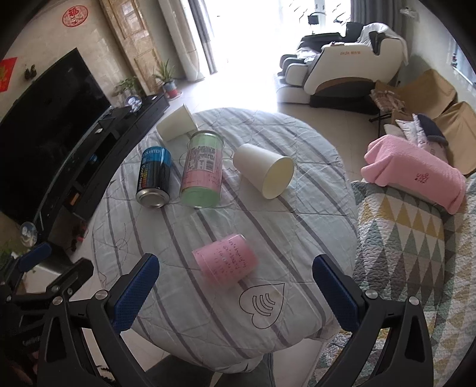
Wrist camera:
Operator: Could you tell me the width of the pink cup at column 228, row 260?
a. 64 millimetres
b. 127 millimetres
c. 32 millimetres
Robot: a
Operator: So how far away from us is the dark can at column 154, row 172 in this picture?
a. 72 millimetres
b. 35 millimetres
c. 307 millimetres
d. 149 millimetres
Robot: c
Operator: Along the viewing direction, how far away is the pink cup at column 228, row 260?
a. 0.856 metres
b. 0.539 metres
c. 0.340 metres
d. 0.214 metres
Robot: d
